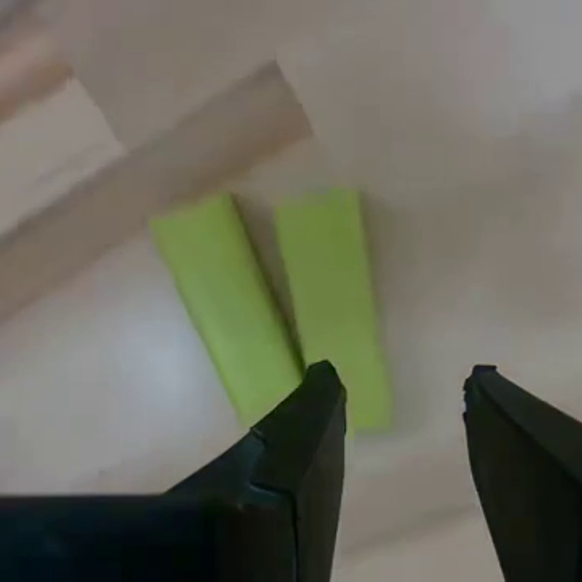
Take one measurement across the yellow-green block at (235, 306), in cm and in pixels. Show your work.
True size ≈ 2.6 cm
Edge pixels: (195, 325), (268, 292)
Size in the image = √((268 - 195)² + (325 - 292)²) = 80 px
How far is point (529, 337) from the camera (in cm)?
17.4
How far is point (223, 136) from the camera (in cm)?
15.6
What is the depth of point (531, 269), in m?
0.17
